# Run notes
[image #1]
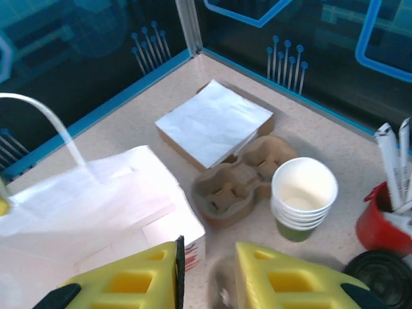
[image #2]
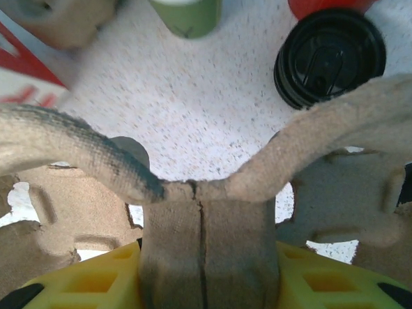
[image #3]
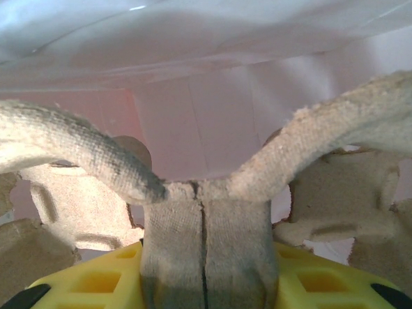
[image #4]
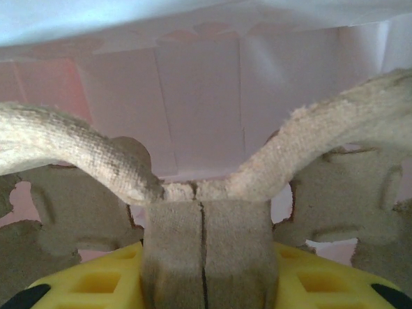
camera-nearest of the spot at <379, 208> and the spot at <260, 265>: The spot at <260, 265>.
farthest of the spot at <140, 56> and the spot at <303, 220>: The spot at <140, 56>.
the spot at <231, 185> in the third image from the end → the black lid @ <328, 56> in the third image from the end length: 24.3 centimeters.
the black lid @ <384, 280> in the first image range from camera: 40.9 centimeters.
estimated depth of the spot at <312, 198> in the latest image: 8.4 centimeters.
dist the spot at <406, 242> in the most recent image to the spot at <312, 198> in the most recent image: 3.8 centimeters.
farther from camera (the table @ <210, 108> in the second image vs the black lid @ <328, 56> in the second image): The table.
